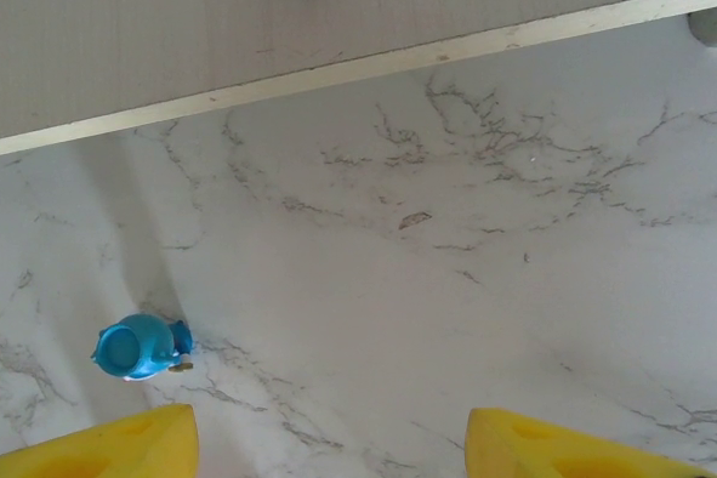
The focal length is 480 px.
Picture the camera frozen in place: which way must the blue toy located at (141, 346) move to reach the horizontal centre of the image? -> Right.
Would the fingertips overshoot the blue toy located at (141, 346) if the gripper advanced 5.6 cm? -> No.
